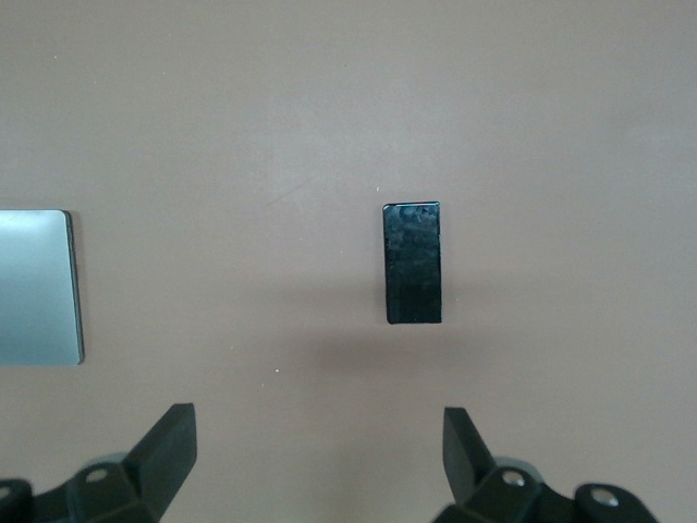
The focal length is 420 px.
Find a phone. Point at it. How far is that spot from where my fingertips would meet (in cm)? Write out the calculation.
Where the fingertips would meet: at (323, 416), depth ≈ 16.4 cm
Phone: at (412, 223), depth ≈ 53.8 cm
Ahead = object depth − fingertip depth = 53.8 − 16.4 = 37.4 cm
Right of the fingertips ≈ 8.8 cm
Down from the fingertips ≈ -11.0 cm
Distance = √(ahead² + right² + down²) = √(37.4² + 8.8² + (-11.0)²) = 40.0 cm
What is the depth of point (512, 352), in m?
0.56
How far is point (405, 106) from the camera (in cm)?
52.5
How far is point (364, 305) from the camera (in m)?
0.56
